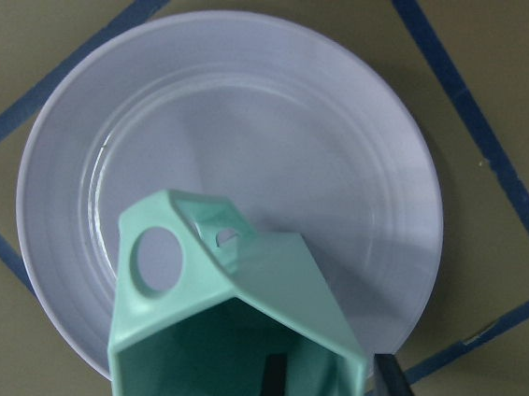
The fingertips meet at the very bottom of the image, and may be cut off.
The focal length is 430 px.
Query: What lateral correction lines the TCP up with the plate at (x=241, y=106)? (in mm) Roughly is fine.
Result: About 40 mm to the left.
Query: Camera distance of the plate? (in mm) Roughly is fine.
Result: It's 210 mm away.
Query: In the gripper frame, how far must I translate up or down so I'm aligned with the plate? (in mm) Roughly is fine.
Result: 109 mm up in the wrist view.
